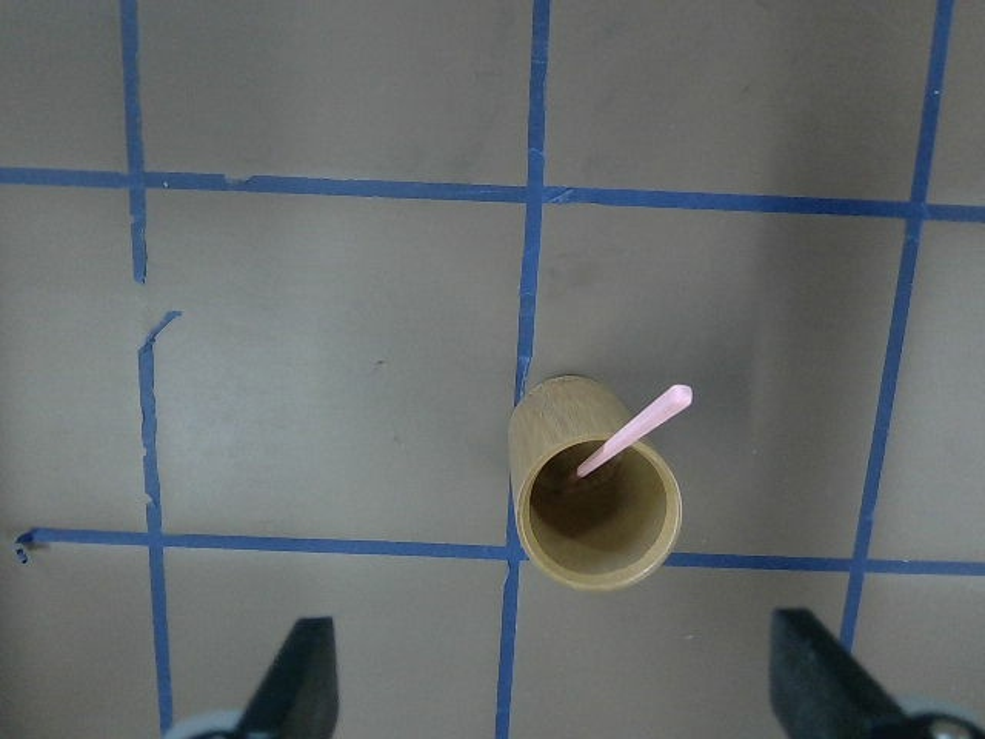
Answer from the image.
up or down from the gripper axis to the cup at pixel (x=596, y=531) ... down
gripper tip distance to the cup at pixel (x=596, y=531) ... 9.9 in
